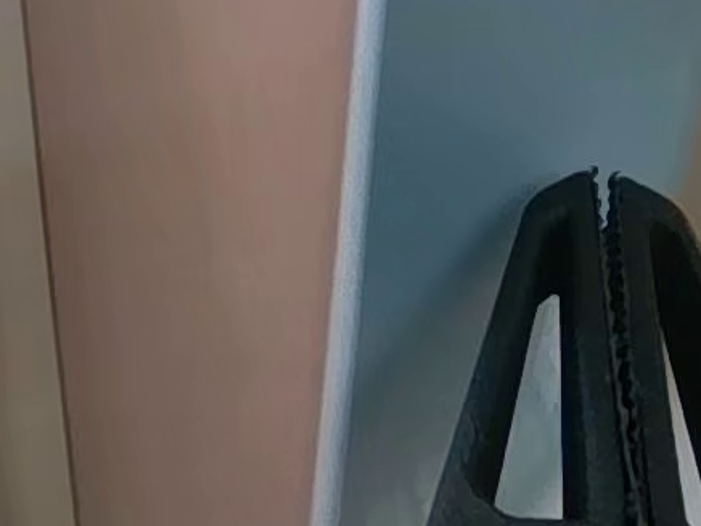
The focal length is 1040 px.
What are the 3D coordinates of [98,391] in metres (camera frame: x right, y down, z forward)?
(-0.154, 0.080, 0.675)

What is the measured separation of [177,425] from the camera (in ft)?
1.939

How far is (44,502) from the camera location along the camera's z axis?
76.7 cm

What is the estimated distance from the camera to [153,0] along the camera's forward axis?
466 mm

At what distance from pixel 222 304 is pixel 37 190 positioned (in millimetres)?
201

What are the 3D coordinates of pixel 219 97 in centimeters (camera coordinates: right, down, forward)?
(-5.3, -6.9, 44.3)

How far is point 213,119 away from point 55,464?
39.5 centimetres

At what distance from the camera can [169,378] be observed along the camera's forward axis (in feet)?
1.902

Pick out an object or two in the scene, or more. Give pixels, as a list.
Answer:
- sign (496, 102)

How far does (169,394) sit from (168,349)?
1.18 inches

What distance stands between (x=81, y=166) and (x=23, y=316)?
0.134m

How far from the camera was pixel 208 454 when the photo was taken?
0.570 m

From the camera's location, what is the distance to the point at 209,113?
17.96 inches

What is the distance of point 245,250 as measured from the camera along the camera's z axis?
465 mm

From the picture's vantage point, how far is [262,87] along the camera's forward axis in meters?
0.412

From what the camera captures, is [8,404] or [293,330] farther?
[8,404]
